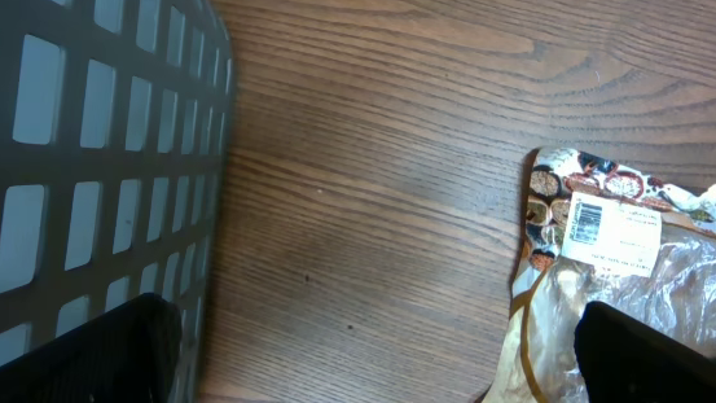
| the snack bag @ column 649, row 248 side relative to gripper (left/right) | Right. |
| pre-approach TCP alignment for the grey basket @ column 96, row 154 | Left: 8.8 centimeters, up: 1.8 centimeters. |
| forward end effector travel left to the snack bag | 12.8 centimeters. |
